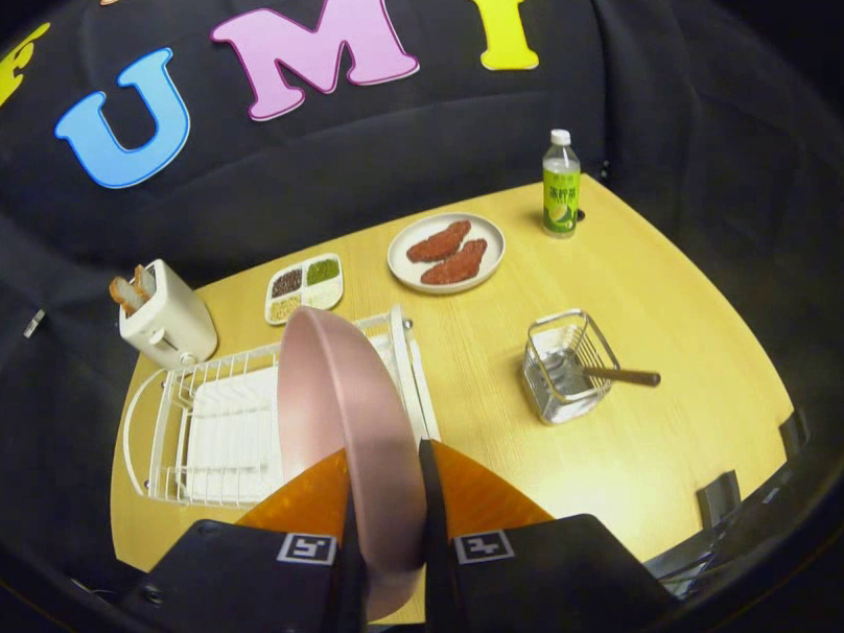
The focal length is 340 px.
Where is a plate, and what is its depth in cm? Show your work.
Pixel: (432, 225)
Edges: (387, 260), (503, 246)
Apparent size = √((503 - 387)² + (260 - 246)²) = 117 px
Physical size ≈ 19.9 cm
Distance from the camera = focal length × physical size / apparent size = 340 × 19.9 / 117 = 57.8 cm
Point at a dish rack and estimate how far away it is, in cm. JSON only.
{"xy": [218, 397], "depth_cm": 46.9}
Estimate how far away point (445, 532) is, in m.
0.07
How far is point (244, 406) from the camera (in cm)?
44.8
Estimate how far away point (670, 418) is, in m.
0.29
